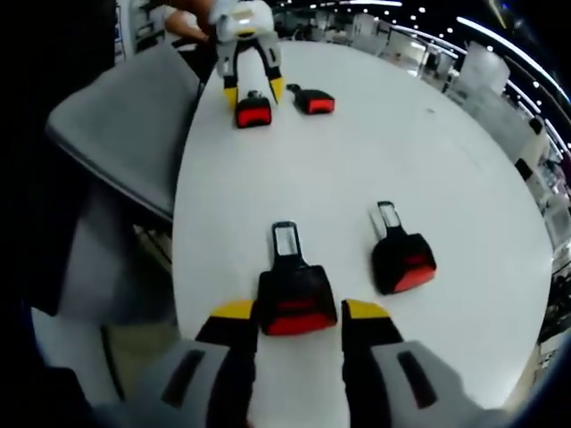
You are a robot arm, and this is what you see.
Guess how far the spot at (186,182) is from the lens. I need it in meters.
About 0.192 m

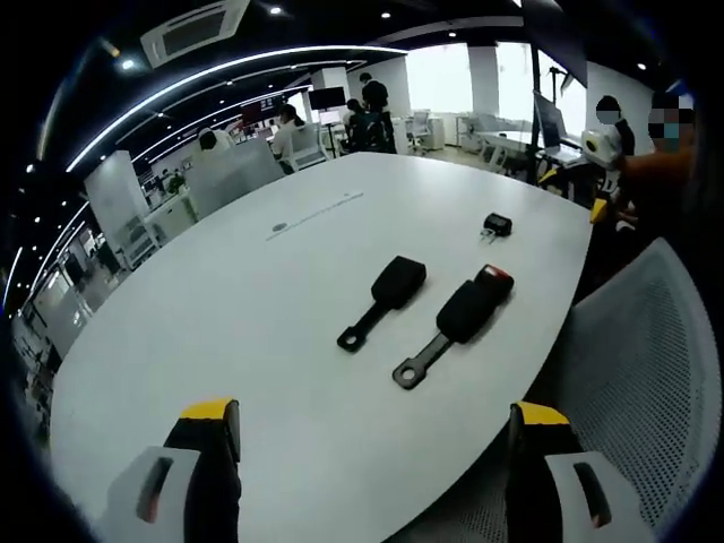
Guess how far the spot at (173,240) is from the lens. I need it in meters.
About 0.754 m

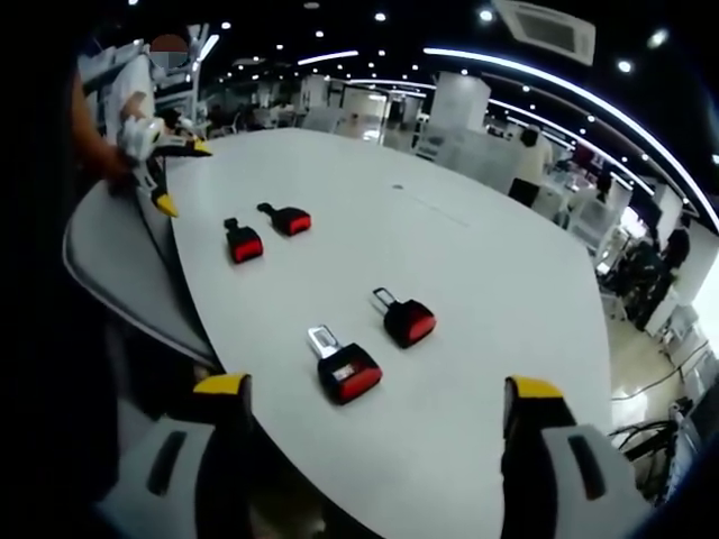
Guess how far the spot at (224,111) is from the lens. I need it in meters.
About 3.526 m

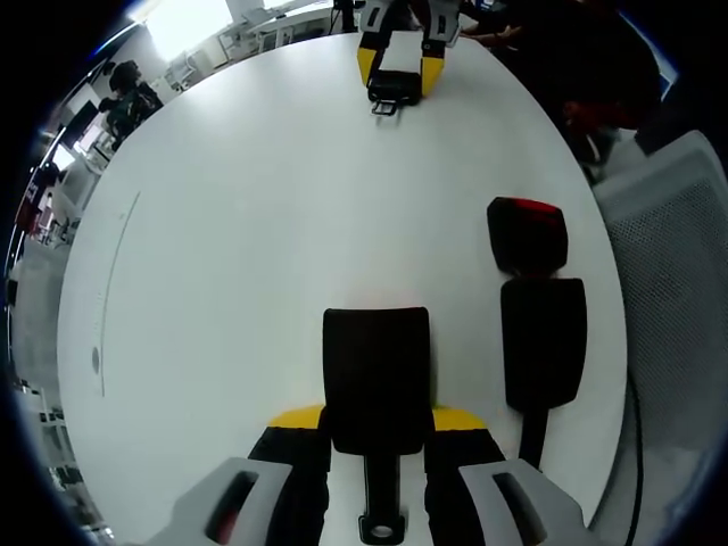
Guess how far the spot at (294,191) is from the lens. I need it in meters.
About 0.167 m

